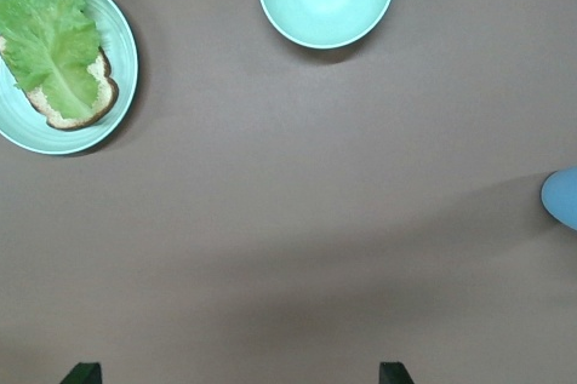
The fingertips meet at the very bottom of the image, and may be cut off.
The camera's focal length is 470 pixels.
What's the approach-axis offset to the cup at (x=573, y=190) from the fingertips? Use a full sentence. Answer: The cup at (x=573, y=190) lies ahead of the gripper tips, along the gripper axis, by 28.4 centimeters.
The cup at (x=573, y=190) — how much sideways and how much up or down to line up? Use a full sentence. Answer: For the TCP to aim directly at the cup at (x=573, y=190), the required in-plane correction is 29.7 centimeters right and 4.2 centimeters up.
